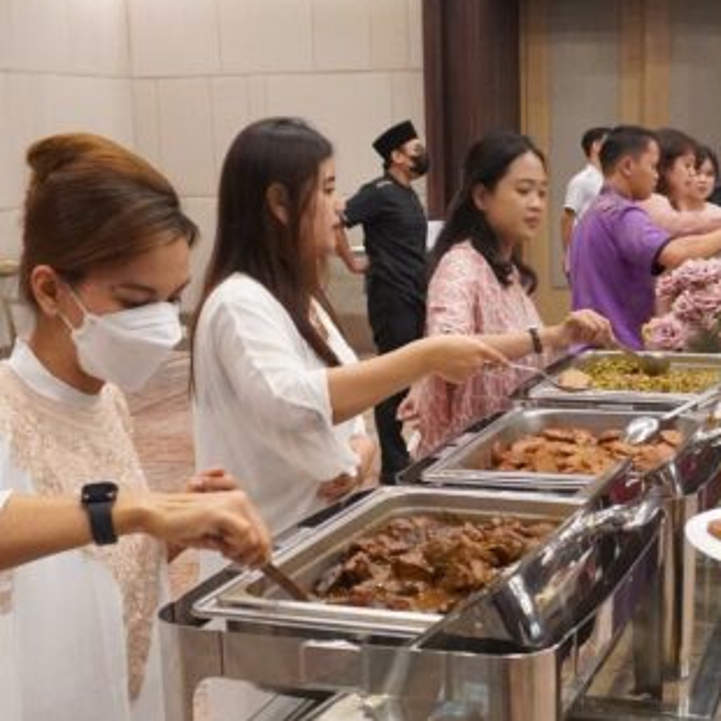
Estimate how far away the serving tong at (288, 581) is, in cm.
134.2
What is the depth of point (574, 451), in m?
2.00
